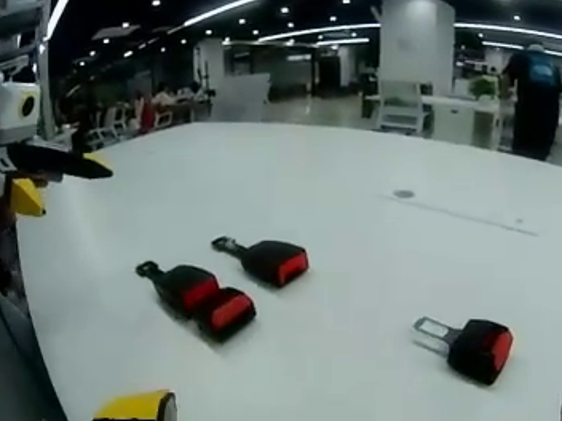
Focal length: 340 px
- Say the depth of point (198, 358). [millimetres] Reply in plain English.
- Seen from the camera, point (198, 358) lies at a depth of 286 mm.
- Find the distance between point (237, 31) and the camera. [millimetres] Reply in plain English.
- The depth of point (237, 31) is 5598 mm.
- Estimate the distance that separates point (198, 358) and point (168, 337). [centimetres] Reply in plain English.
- Between point (198, 358) and point (168, 337), the distance is 4.9 cm.
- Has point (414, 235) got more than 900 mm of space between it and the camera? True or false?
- false
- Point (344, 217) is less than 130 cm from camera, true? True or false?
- true
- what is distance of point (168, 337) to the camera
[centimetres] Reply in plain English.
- In this image, the depth of point (168, 337) is roughly 31.5 cm.
